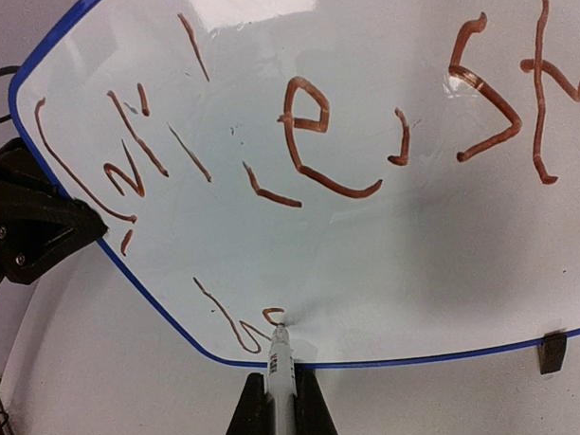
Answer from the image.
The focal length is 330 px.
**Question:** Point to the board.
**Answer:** column 385, row 239

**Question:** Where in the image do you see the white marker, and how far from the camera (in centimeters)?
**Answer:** column 280, row 367, 10.1 cm

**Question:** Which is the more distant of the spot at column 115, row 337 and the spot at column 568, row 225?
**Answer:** spot at column 115, row 337

